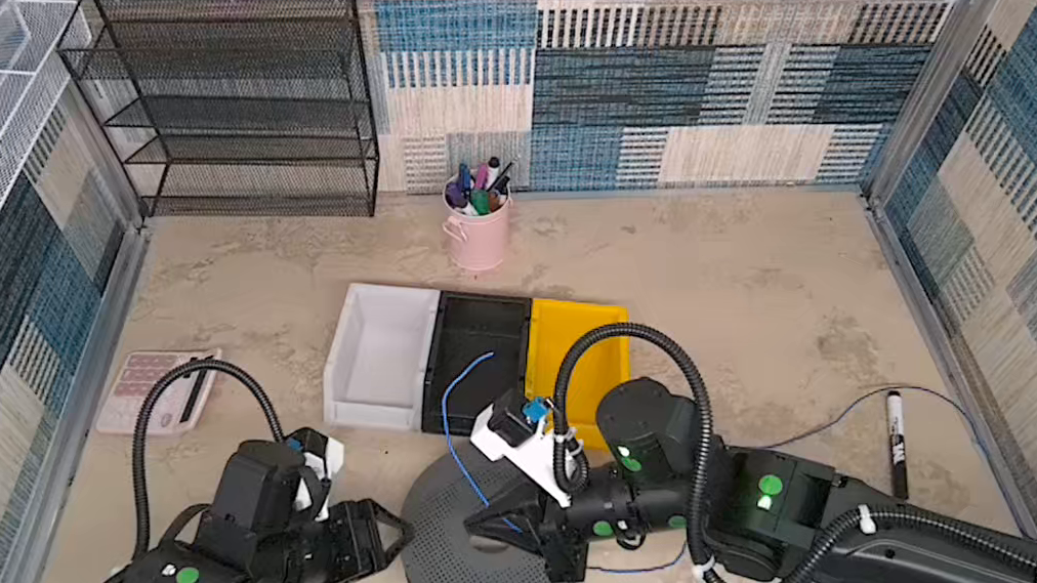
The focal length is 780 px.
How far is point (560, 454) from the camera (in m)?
0.591
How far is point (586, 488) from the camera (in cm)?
60.4
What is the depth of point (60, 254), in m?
1.061
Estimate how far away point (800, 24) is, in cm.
106.6
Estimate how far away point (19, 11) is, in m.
0.928
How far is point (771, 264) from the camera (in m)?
1.159
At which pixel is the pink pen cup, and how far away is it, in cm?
(482, 243), 110.4 cm
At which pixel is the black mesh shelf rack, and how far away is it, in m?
(221, 99), 1.128 m
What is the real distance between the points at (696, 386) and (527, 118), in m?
0.715
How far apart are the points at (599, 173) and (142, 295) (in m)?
0.722
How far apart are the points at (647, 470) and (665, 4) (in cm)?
71.7
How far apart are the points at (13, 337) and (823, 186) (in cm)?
120.3
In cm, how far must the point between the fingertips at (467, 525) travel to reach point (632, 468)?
18.1
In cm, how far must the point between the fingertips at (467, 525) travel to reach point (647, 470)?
19.1
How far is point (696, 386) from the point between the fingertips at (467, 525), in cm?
24.7
